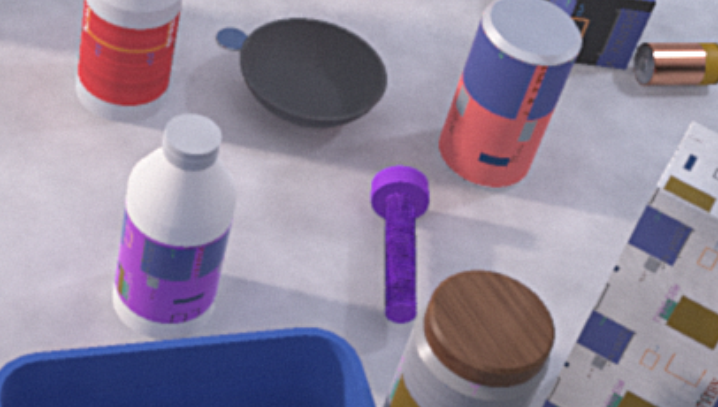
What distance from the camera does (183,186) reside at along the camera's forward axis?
2.522ft

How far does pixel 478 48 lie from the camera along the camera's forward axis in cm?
92.4

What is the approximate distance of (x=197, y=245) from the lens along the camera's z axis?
78.8cm

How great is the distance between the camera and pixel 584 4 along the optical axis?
1.057 m

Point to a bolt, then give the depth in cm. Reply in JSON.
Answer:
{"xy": [400, 216], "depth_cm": 91.2}

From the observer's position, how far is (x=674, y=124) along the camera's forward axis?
107.6 centimetres

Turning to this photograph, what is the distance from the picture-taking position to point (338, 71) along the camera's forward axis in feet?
3.364

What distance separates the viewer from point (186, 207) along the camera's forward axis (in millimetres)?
772

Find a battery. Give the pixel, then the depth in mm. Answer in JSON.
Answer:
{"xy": [679, 64], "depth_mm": 1081}

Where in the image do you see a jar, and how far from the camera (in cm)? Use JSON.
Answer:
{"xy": [464, 391], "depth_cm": 69.5}
